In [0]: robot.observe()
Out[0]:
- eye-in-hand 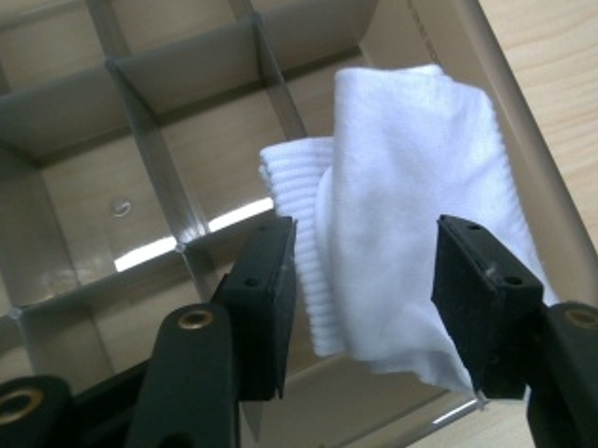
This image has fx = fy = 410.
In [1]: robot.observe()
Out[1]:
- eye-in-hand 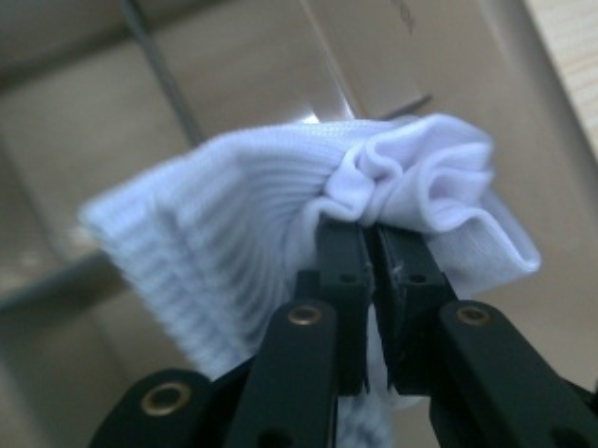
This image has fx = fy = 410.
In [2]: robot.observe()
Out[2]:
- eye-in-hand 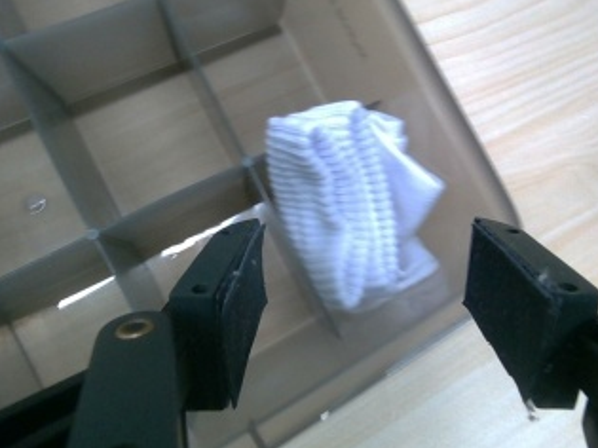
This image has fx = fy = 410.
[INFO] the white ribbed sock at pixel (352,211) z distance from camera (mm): 141
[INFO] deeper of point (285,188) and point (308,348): point (308,348)
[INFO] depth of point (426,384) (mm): 200
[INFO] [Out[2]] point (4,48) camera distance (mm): 153
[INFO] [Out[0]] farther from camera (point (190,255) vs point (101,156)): point (101,156)
